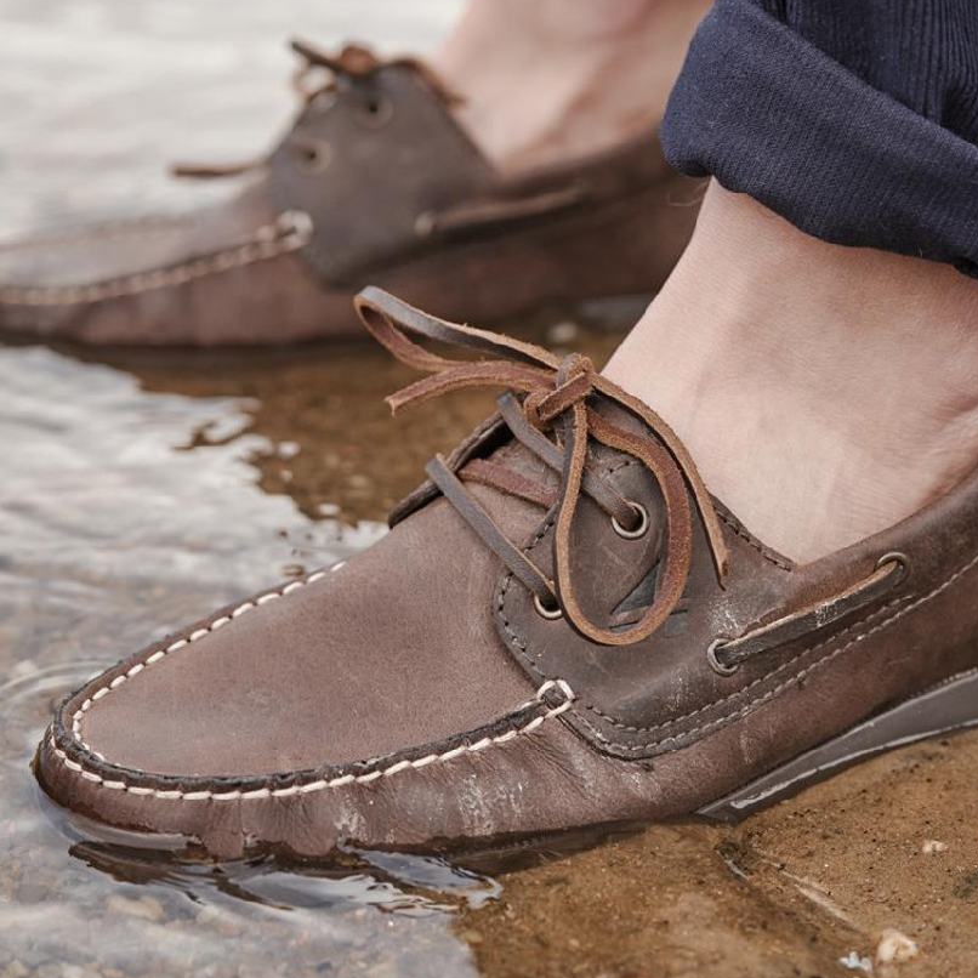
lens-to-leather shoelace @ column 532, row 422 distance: 25.3 in
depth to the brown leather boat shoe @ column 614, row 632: 24.5 in
